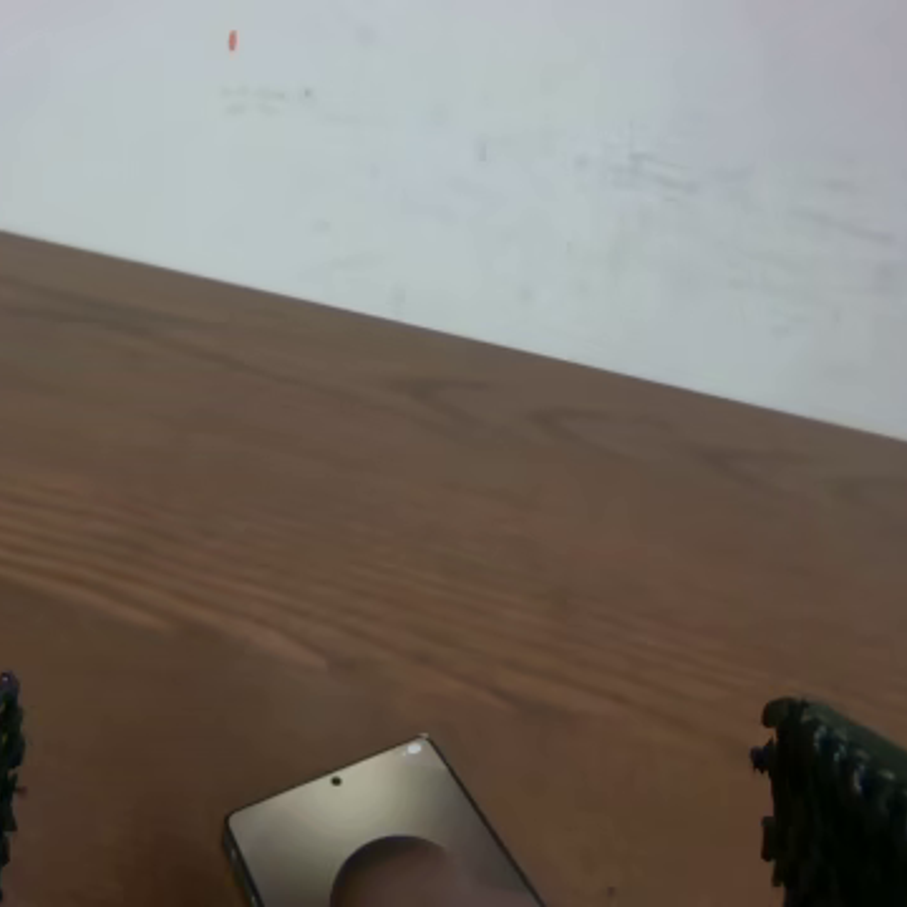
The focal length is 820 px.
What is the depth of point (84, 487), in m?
0.381
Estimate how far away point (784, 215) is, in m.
0.556
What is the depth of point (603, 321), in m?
0.606
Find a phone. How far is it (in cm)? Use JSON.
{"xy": [369, 840], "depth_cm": 25.1}
